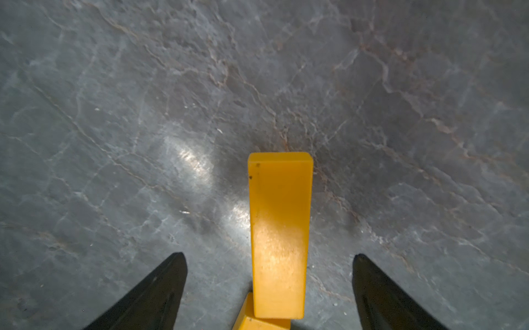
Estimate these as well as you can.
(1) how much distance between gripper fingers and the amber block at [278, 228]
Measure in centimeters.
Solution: 2.0 cm
